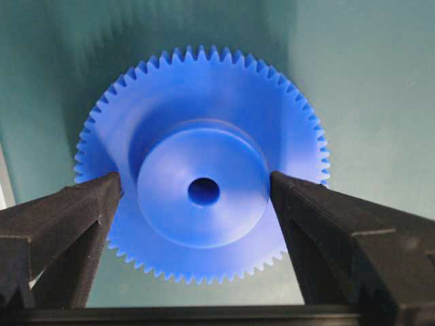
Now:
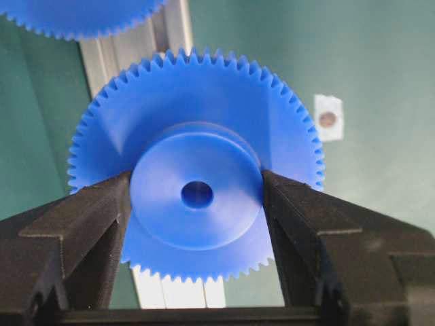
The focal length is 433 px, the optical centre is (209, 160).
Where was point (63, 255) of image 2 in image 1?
on the gripper
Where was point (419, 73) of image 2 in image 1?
[339, 101]
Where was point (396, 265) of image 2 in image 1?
on the gripper
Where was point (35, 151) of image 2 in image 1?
out of view
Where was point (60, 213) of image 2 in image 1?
on the gripper
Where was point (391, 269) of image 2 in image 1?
on the gripper
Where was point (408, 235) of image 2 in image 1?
on the gripper
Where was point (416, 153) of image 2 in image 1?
hidden
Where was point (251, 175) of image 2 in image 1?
moved
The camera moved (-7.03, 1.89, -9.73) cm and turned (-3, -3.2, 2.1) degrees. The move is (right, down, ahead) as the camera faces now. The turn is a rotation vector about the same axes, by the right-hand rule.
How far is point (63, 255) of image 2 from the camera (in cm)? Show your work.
In image 1: it moves with the camera, so can't triangulate
Depth ≈ 9.7 cm
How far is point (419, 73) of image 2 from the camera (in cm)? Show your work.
In image 1: (339, 101)
Lens distortion: small
Corrected for the turn = (339, 101) rotated by (3, 3.2, -2.1) degrees = (364, 71)
Shift in x = 364 - 419 = -55 px
Pixels from centre = 364 - 209 = 155 px
Depth = (focal length × move right - pixels from centre × move ahead) / shift = (433 × (-7.03) - 155 × (-9.73)) / (-55) = (-3043.99 - (-1508.15)) / (-55) = -1535.84 / (-55) = 27.9 cm
